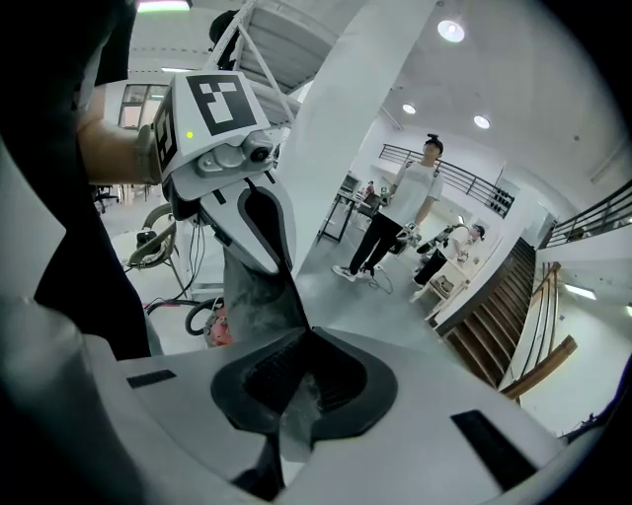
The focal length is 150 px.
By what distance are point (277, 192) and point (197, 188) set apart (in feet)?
0.262

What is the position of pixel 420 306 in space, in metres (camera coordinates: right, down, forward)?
(1.533, 0.764, 1.813)

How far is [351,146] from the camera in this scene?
1.813ft

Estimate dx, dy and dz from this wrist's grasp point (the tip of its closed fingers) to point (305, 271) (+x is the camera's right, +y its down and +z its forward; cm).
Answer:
(-7.2, 13.0, 135.8)

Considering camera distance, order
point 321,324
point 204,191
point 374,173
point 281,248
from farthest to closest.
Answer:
point 374,173, point 321,324, point 281,248, point 204,191

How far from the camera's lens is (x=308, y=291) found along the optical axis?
4.139 feet

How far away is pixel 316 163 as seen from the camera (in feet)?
1.847

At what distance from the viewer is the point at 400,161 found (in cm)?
470.1

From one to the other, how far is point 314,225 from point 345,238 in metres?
2.016

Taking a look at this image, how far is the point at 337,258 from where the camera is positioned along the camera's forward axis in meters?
1.926

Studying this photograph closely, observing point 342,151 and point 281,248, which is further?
point 342,151

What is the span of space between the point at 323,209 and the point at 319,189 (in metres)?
0.104

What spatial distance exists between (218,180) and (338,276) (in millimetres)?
1583

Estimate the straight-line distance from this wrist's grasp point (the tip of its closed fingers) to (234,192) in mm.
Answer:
127

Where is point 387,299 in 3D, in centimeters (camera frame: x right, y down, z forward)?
(88.2, 55.1, 163.1)

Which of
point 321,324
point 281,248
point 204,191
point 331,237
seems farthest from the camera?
point 331,237

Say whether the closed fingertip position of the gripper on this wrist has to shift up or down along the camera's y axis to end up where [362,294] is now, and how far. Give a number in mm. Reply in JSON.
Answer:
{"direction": "down", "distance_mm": 390}

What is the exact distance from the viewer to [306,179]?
59.8 centimetres

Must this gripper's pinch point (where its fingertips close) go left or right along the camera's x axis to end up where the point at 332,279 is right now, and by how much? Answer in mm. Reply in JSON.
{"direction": "right", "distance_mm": 201}

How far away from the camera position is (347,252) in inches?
86.64

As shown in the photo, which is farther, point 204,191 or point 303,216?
point 303,216

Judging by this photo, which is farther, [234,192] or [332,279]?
[332,279]

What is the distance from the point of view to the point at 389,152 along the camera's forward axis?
5.010m

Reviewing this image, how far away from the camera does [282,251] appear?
0.488ft

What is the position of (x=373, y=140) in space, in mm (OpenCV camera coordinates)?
(2403, -4516, 4885)

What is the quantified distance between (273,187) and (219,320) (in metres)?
0.763

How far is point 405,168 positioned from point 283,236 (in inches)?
66.65
